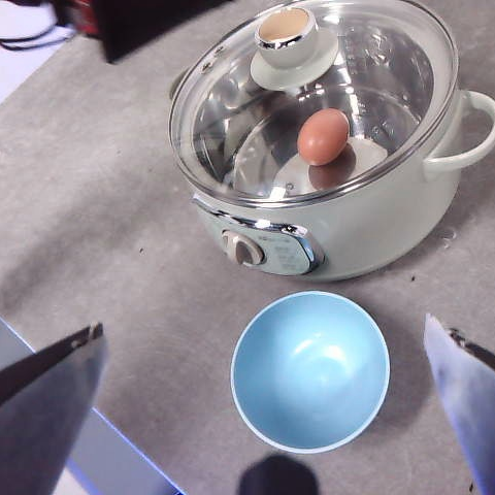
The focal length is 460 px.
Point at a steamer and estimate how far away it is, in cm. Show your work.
Position in the image: (387, 228)
Opposite edges: (201, 217), (457, 52)
Size in the image = √((457 - 201)² + (217 - 52)²) = 305 px
Physical size ≈ 23.6 cm
Depth = focal length · physical size / size in the image = 460 · 23.6 / 305 = 35.6 cm
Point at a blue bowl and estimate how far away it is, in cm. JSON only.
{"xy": [309, 369], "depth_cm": 39.1}
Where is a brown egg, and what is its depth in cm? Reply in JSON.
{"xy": [324, 137], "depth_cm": 41.9}
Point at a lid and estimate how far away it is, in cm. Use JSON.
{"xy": [387, 72], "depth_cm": 42.6}
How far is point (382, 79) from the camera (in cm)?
43.5
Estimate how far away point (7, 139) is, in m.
0.743
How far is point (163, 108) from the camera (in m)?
0.662
